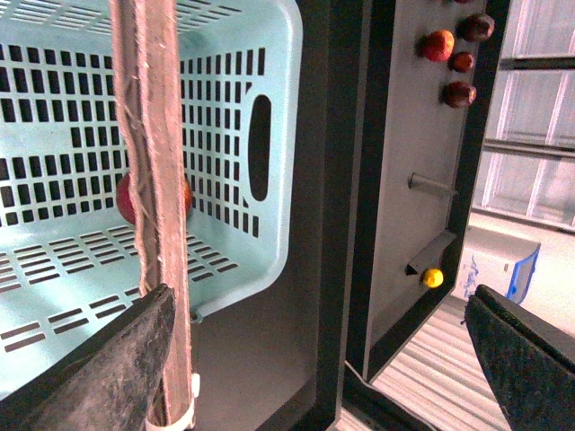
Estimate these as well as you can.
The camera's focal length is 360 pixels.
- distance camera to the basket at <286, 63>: 33.3 cm
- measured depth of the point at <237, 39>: 35.8 cm
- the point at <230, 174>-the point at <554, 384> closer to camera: the point at <554, 384>
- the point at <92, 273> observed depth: 34.2 cm
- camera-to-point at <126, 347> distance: 7.5 cm
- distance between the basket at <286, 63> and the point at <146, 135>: 23.4 cm
